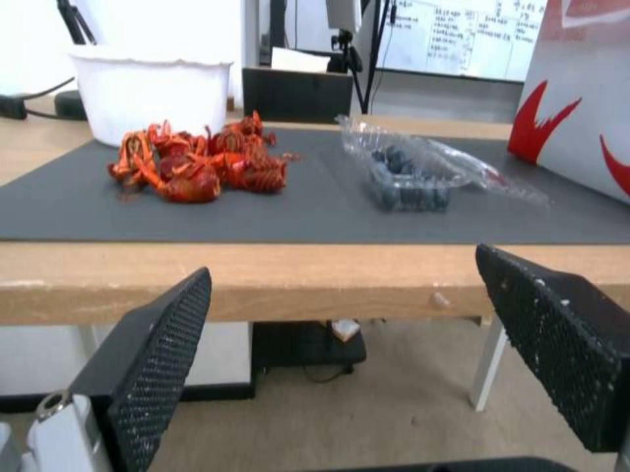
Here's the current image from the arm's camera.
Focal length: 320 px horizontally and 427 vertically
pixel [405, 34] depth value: 252 cm
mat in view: yes
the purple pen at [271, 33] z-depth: purple pen not found
